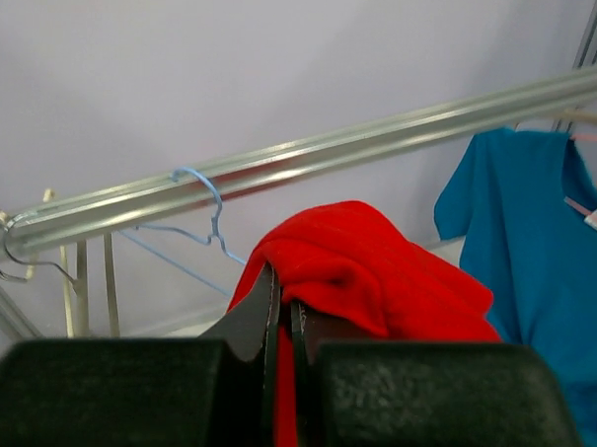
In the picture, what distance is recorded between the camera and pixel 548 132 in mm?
529

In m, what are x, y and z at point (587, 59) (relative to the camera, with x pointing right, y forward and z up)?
(0.574, 0.761, 0.325)

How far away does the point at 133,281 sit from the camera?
75.0cm

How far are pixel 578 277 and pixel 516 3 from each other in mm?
474

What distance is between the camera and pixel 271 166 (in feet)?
1.13

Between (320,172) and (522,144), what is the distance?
372 mm

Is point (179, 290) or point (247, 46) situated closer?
point (247, 46)

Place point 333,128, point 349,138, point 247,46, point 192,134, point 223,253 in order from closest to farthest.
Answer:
point 349,138, point 247,46, point 192,134, point 333,128, point 223,253

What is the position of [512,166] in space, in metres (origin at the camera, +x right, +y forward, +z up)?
(0.327, 0.587, 0.088)

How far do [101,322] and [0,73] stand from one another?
1.639 feet

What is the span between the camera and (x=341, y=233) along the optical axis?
0.12m

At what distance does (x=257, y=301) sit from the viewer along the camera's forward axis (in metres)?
0.10

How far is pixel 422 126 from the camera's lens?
379mm

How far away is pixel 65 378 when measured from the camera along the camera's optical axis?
3.2 cm

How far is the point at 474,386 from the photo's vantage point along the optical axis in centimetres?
3.3

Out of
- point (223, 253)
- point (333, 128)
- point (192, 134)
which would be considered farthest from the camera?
point (223, 253)

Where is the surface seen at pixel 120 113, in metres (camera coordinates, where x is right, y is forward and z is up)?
(-0.263, 0.562, 0.162)

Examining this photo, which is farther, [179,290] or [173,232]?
[179,290]

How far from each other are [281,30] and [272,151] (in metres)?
0.31

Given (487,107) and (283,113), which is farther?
(283,113)

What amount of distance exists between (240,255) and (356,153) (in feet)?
1.58

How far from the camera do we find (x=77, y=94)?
527 millimetres

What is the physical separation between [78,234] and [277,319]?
29.7 centimetres
